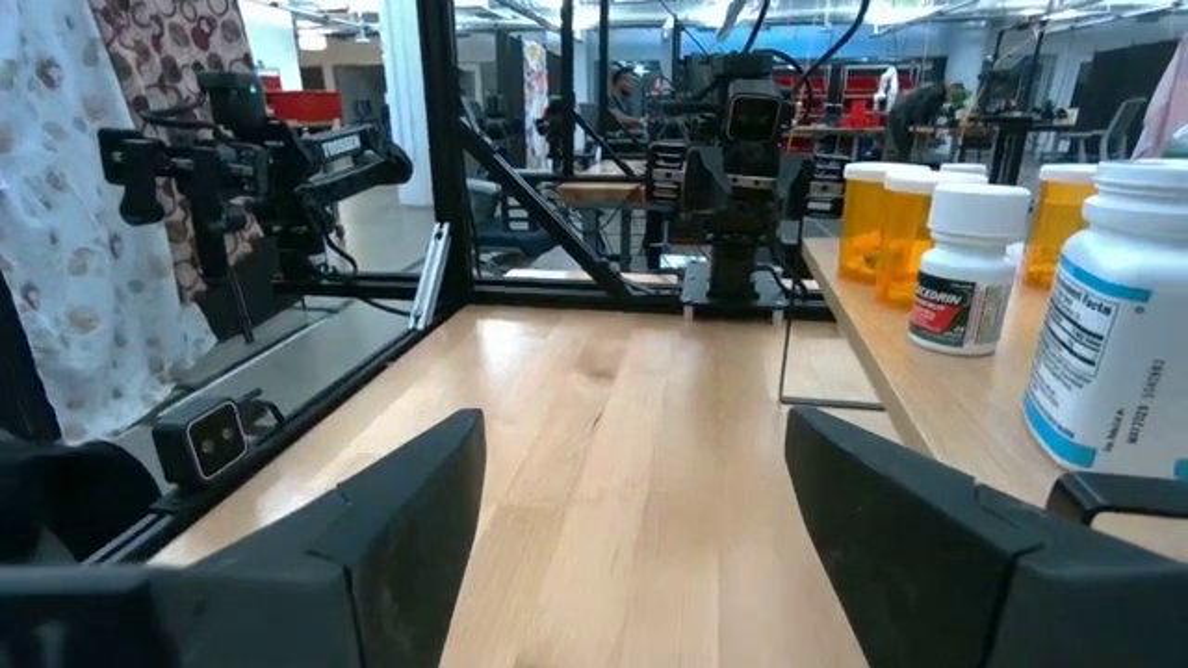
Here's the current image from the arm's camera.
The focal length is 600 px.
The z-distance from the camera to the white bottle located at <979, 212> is 23.2 centimeters.
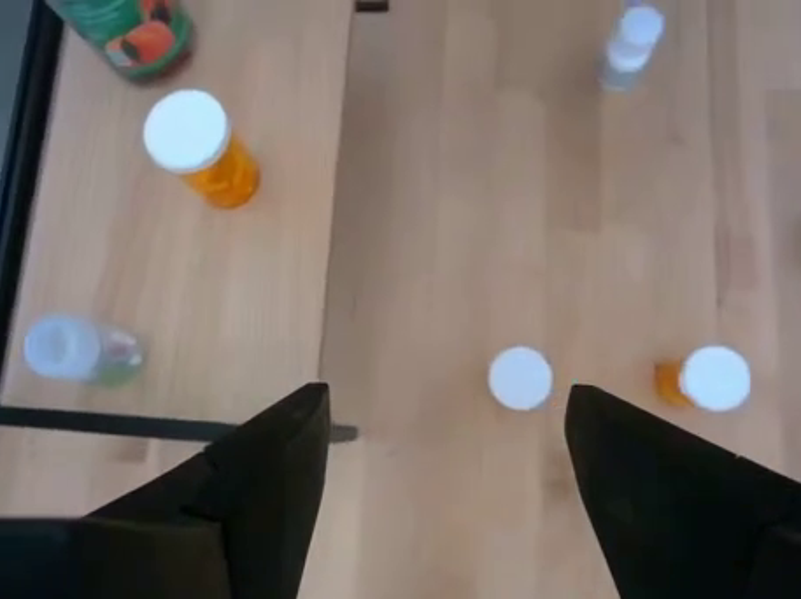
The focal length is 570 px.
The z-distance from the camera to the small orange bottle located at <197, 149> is 29.7 centimeters.
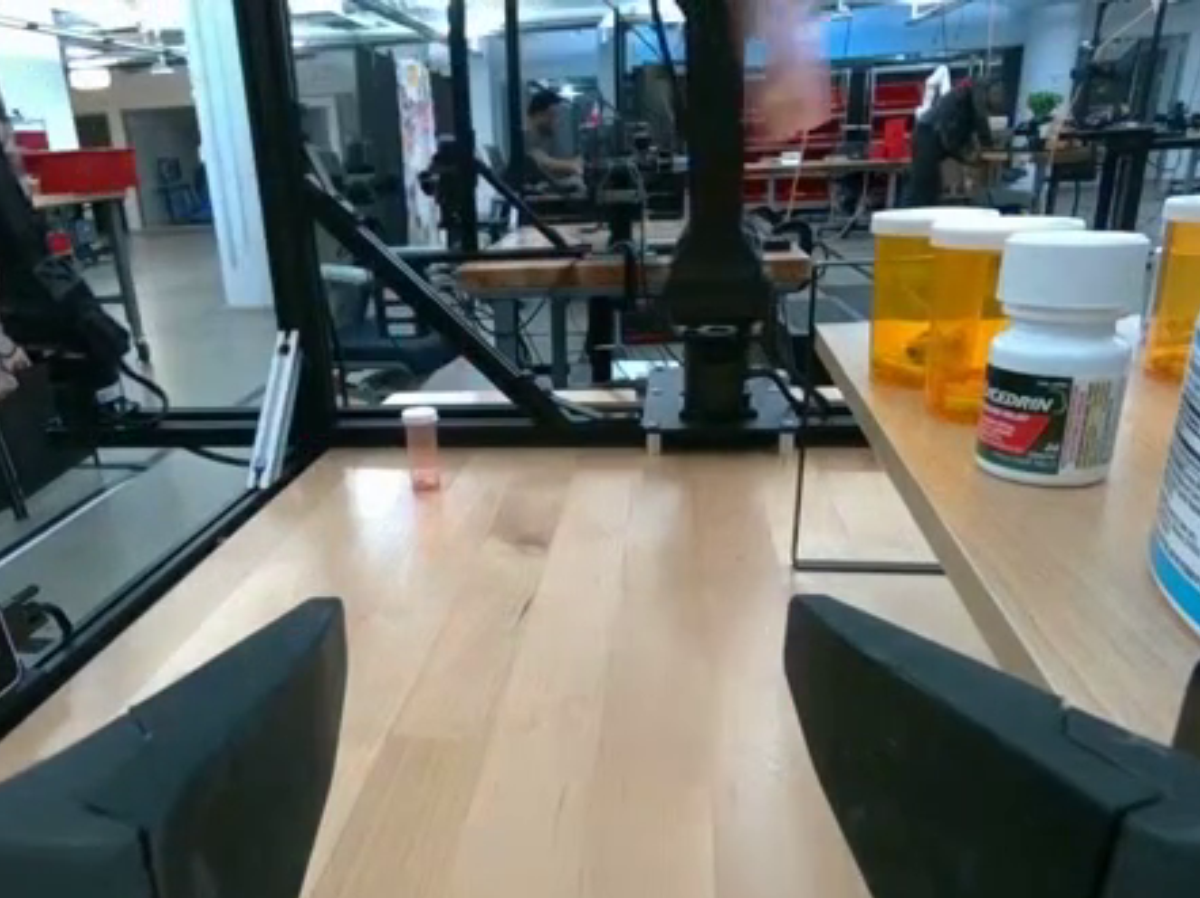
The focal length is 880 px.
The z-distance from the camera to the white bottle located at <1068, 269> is 22.8 centimeters.
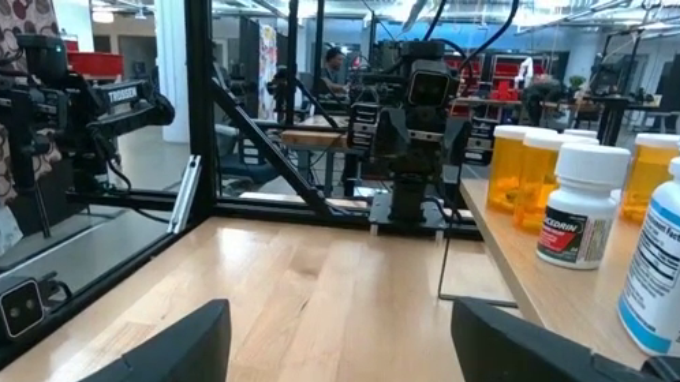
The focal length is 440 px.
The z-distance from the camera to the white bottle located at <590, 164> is 23.5 centimeters.
